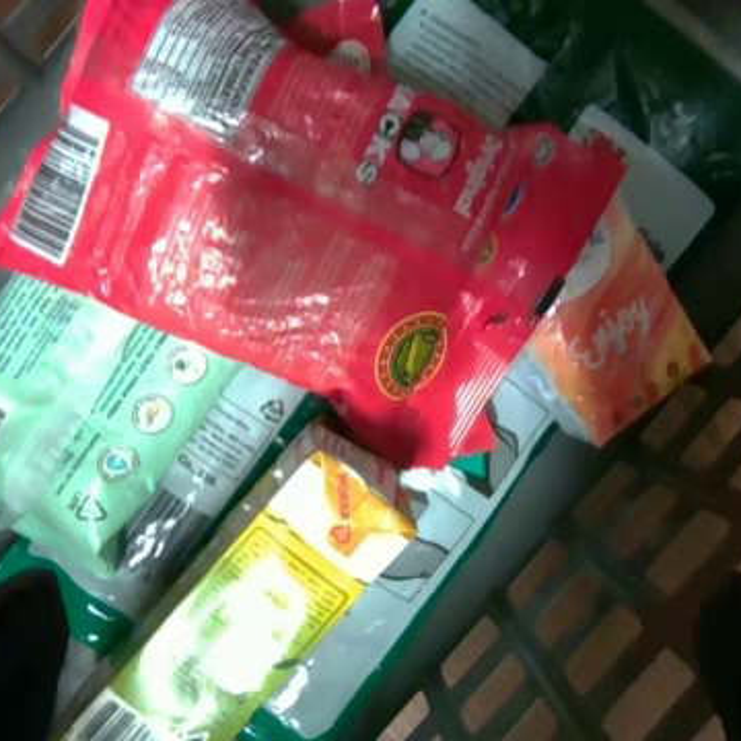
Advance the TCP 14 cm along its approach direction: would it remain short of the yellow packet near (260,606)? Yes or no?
No.
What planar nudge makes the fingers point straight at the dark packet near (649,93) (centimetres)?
Right: 9.7 cm, then up: 5.7 cm.
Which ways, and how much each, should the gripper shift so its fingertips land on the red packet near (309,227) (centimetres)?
Left: 1.8 cm, then up: 2.7 cm, then forward: 11.0 cm.
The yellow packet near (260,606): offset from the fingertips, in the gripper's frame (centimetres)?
Left: 3.1 cm, then down: 6.7 cm, then forward: 6.6 cm.
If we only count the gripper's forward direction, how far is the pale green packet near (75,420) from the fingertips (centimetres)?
~11.5 cm.
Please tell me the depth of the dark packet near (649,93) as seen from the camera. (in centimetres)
~23.4 cm.
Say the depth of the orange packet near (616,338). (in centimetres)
~21.2 cm.
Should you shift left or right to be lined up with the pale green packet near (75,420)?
Left.
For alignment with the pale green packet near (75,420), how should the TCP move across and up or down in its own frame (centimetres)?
Left: 9.6 cm, then down: 3.7 cm.
